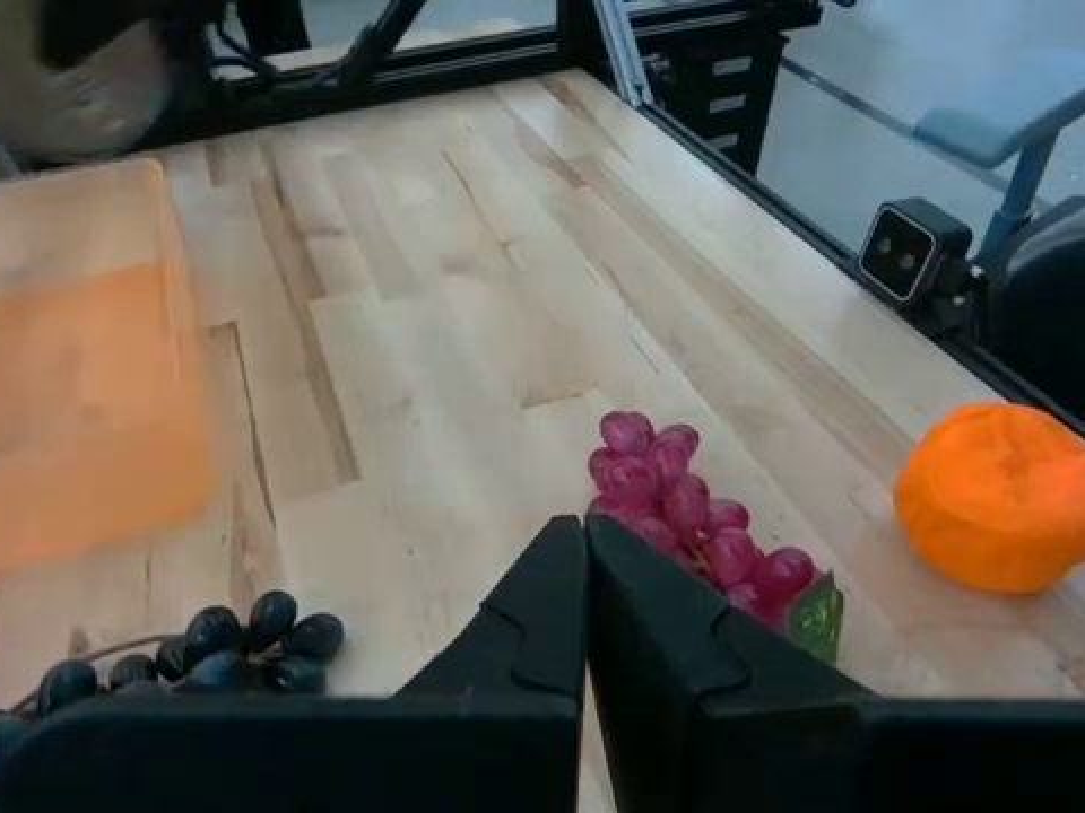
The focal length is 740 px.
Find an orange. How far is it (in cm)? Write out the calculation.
Location: (1002, 497)
Opposite edges: (952, 579), (1057, 421)
Apparent span = √((1057 − 952)² + (579 − 421)²) = 190 px
True span ≈ 7.4 cm
Distance from the camera = focal length × true span ÷ apparent span = 740 × 7.4 ÷ 190 = 28.8 cm
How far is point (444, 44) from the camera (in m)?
0.721
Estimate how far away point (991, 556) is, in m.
0.274
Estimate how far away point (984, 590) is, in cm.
29.6
